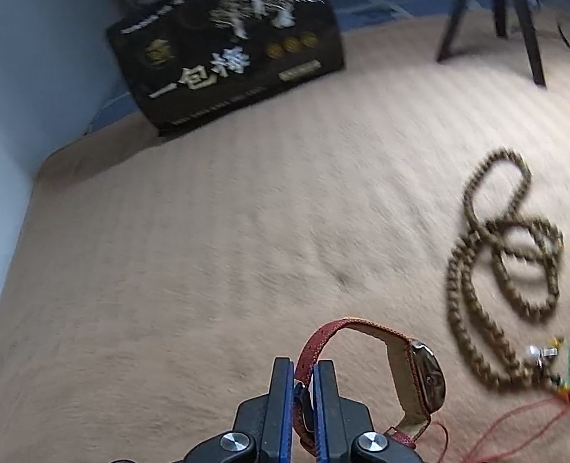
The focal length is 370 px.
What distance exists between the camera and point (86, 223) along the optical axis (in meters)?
0.36

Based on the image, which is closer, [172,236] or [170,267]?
[170,267]

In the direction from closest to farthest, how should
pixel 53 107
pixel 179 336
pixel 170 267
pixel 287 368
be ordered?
pixel 287 368, pixel 179 336, pixel 170 267, pixel 53 107

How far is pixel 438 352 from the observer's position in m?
0.18

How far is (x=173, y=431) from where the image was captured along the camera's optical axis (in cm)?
19.2

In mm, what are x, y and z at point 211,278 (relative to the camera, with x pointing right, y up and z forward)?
(-53, -33, 258)

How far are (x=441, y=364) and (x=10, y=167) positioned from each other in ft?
1.89

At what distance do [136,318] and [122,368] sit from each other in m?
0.04

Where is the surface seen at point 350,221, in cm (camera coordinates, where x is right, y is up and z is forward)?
(4.6, 0.7, 25.2)

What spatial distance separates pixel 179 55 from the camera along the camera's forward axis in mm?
355

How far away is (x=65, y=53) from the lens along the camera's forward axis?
1.950 ft

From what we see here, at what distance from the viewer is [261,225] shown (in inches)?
10.85

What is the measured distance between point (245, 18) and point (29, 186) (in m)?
0.39

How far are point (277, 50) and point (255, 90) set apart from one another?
2.08 inches

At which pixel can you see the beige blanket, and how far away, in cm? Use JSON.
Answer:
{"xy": [192, 234], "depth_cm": 29.4}

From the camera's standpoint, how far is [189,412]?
7.77 inches

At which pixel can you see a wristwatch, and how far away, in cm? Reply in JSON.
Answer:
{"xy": [421, 384], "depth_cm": 12.6}

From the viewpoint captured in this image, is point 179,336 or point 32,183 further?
point 32,183

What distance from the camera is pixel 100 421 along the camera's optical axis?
0.689 feet
